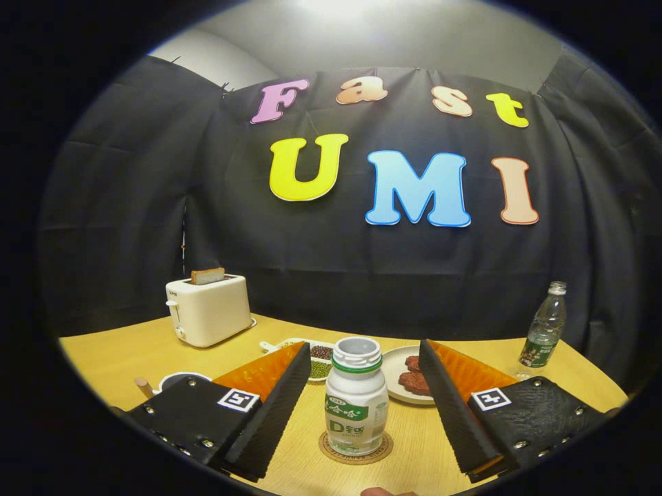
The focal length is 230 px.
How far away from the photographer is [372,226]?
0.686 meters

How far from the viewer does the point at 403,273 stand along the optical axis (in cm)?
65.1

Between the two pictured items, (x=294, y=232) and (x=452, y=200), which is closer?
(x=452, y=200)

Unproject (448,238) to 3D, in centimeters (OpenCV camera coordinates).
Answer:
(35.0, -3.8, 61.2)

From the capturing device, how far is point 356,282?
69.4cm

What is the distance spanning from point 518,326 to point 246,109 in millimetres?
1620

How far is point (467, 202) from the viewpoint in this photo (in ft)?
1.958

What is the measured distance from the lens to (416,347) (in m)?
0.409

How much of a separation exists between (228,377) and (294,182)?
77.7 cm

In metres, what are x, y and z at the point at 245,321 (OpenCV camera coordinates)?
(-0.245, 0.229, 0.572)

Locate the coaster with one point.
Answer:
(356, 460)

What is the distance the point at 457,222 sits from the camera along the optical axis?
60.4 centimetres

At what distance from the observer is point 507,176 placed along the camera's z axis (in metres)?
0.551

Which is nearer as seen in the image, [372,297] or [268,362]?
[268,362]

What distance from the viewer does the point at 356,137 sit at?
71.8cm

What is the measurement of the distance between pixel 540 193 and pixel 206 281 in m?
1.071

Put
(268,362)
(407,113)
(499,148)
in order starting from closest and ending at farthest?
(268,362) < (499,148) < (407,113)

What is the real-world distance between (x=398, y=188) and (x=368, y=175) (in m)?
0.111
